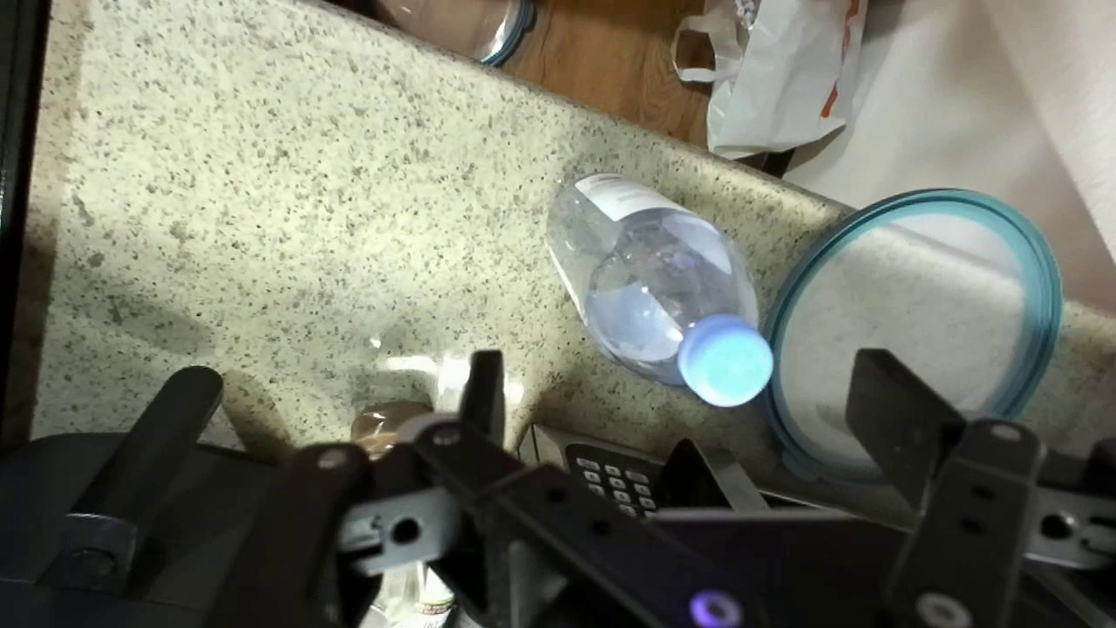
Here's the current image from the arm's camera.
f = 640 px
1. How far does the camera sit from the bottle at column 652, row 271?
27.4cm.
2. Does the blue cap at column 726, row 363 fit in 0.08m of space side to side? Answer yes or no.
Yes.
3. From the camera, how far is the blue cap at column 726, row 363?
23.0cm.
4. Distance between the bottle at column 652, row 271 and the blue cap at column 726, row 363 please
6.0cm.
